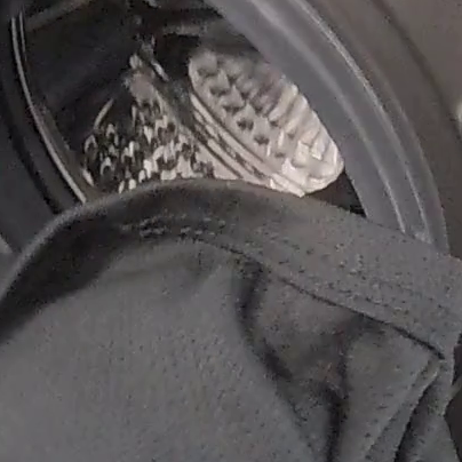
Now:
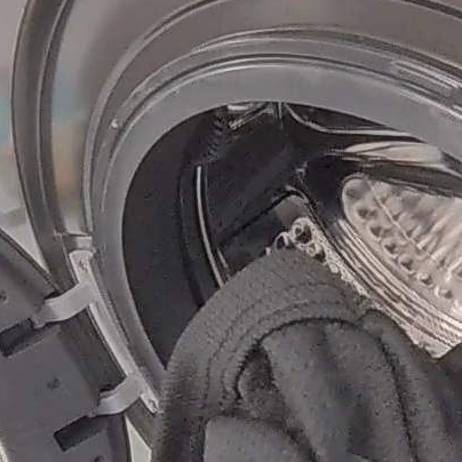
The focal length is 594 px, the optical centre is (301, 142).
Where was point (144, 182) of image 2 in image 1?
out of view
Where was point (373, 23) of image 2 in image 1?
out of view
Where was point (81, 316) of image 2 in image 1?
out of view
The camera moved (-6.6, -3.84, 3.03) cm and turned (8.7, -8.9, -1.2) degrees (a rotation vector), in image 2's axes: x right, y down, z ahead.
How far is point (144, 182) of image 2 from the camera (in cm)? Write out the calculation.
Match in image 1: out of view, so can't triangulate
Depth by eye ~ 30.2 cm
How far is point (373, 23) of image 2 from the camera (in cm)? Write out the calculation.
Match in image 1: out of view, so can't triangulate
Depth by eye ~ 17.8 cm
